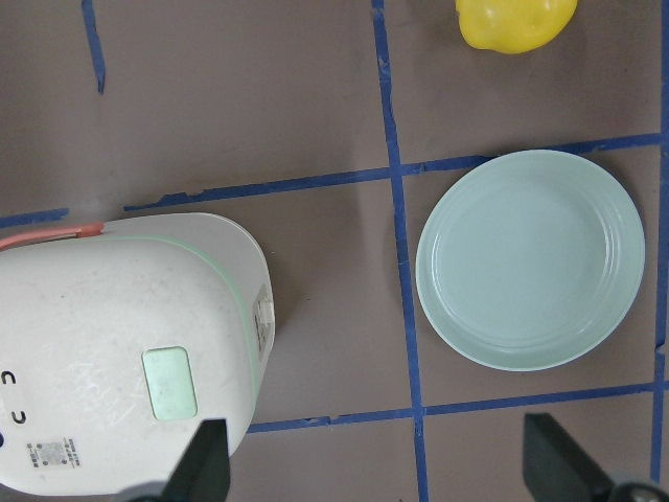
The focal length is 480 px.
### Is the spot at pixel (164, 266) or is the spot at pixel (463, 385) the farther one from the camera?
The spot at pixel (463, 385).

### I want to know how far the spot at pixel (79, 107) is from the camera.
About 42.4 cm.

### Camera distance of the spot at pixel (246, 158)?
About 43.1 cm.

